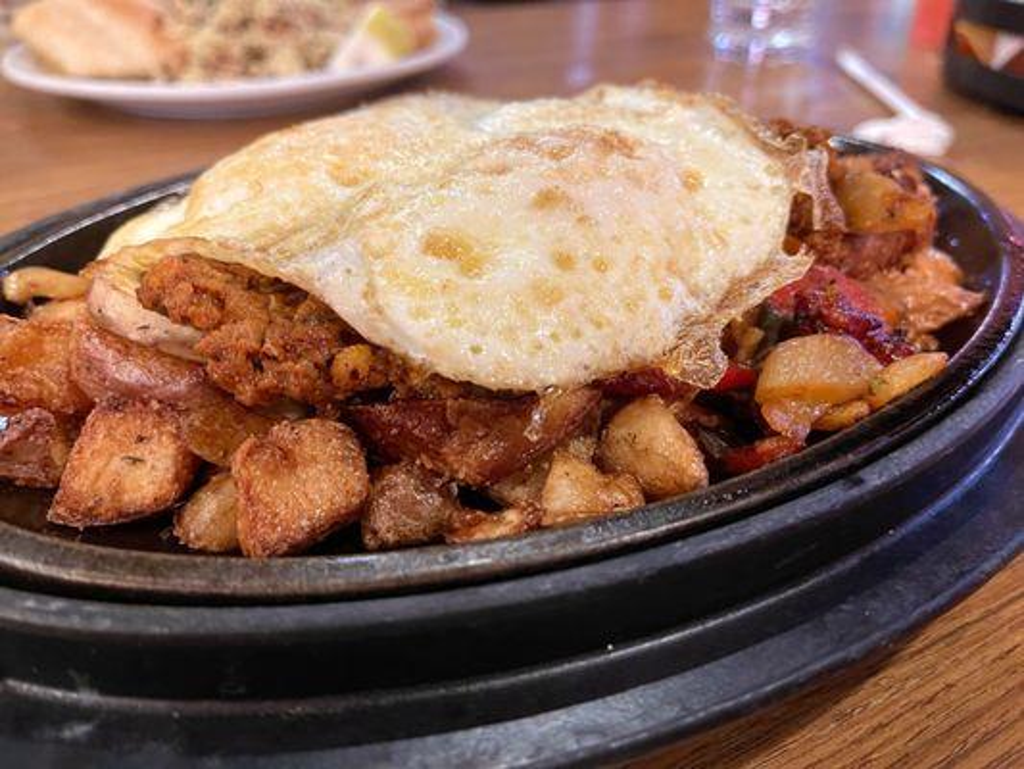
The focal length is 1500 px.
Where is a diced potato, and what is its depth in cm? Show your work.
Position in the image: (123, 466)
Edge pixels: (52, 521), (177, 427)
Span in the image = √((177 − 52)² + (521 − 427)²) = 156 px
Actual span ≈ 3.1 cm
Depth = focal length × actual span ÷ span in the image = 1500 × 3.1 ÷ 156 = 29.8 cm
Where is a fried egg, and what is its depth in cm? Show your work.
Position in the image: (515, 231)
Edge pixels: (129, 225), (804, 254)
Span in the image = √((804 − 129)² + (254 − 225)²) = 676 px
Actual span ≈ 13.7 cm
Depth = focal length × actual span ÷ span in the image = 1500 × 13.7 ÷ 676 = 30.4 cm
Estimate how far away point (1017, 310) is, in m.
0.322
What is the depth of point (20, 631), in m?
0.254
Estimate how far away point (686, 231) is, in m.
0.313
